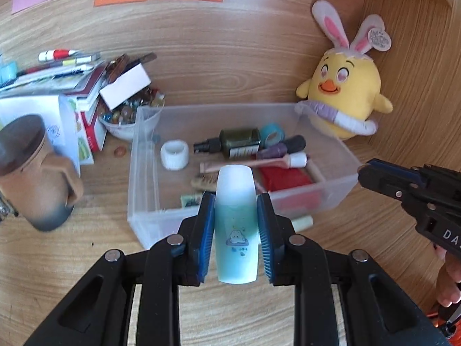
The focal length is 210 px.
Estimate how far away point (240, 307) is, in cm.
15.9
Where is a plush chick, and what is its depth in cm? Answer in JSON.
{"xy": [345, 81], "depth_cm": 31.9}
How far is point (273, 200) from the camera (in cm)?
18.1
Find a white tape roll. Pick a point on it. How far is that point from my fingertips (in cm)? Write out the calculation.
Where the fingertips would meet: at (236, 203), depth ~ 13.1 cm
White tape roll: at (175, 150), depth ~ 28.2 cm
Ahead = object depth - fingertip depth = 28.2 - 13.1 = 15.1 cm
Right of the fingertips ~ -8.5 cm
Down from the fingertips ~ -3.1 cm
Total distance = sqrt(ahead**2 + right**2 + down**2) = sqrt(15.1**2 + (-8.5)**2 + (-3.1)**2) = 17.6 cm
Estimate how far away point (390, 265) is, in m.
0.195
